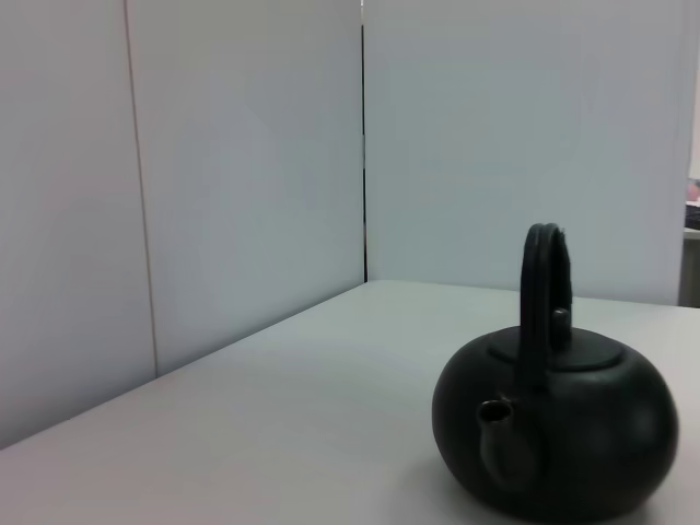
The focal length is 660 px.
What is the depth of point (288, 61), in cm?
75.0
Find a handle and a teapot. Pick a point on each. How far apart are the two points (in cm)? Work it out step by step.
Handle: at (545, 278), depth: about 34.1 cm
Teapot: at (555, 420), depth: about 32.7 cm
Gap in the image plane: about 6.9 cm
Depth gap = 34.1 - 32.7 = 1.4 cm
Distance = sqrt(gap in the image plane^2 + depth gap^2) = sqrt(6.9^2 + 1.4^2) = 7.0 cm
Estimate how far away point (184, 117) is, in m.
0.614
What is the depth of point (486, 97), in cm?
83.7
